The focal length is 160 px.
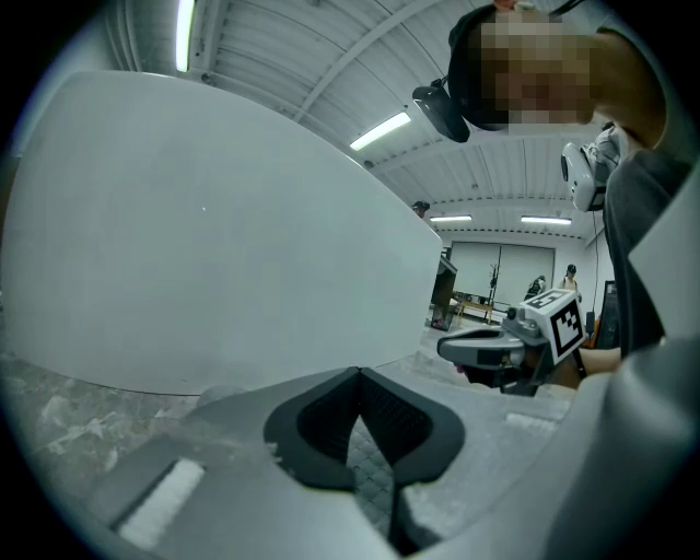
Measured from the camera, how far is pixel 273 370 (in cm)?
31.0

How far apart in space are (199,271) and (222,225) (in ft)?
0.262

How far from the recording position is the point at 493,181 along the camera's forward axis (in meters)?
2.328

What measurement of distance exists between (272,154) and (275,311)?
0.948 ft

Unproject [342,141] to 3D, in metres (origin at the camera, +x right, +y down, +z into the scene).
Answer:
(-0.190, -2.721, 2.596)

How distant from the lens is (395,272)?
52.9 centimetres

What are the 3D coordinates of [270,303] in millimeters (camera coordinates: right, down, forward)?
(-153, 38, 288)

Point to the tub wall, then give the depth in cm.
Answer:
(218,240), 21.1 cm

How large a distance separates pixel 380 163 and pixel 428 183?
117.8 centimetres

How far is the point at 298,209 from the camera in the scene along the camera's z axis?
28.8cm

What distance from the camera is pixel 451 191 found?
3.230 meters

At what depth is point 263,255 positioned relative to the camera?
0.264m

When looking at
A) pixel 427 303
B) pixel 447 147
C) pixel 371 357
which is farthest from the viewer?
pixel 447 147

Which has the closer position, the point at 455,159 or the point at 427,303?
the point at 427,303

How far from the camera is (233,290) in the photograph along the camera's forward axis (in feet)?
0.787

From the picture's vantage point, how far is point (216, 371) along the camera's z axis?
0.230 meters

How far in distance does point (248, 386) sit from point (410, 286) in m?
0.588
